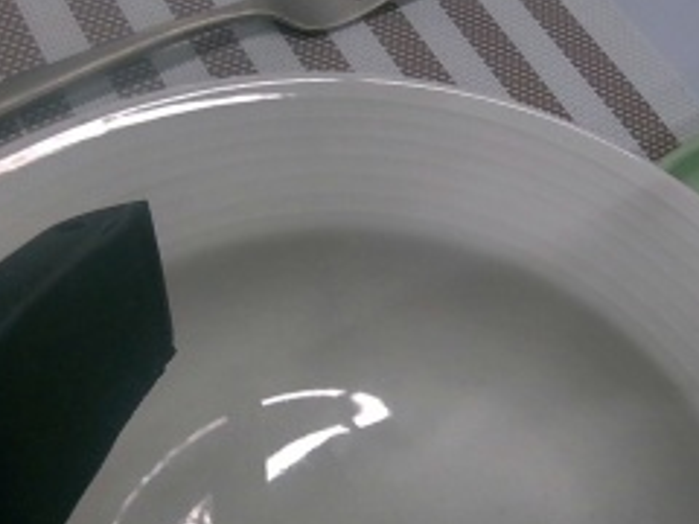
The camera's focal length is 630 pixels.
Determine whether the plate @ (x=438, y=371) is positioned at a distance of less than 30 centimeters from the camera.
Yes.

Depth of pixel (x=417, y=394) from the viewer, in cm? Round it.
Approx. 13 centimeters.

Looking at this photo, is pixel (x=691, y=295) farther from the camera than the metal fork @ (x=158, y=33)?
No.

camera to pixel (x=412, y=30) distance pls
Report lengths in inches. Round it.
Approx. 7 inches.

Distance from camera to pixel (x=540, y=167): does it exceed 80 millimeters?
Yes.

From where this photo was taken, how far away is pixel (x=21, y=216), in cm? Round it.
Approx. 12 centimeters.

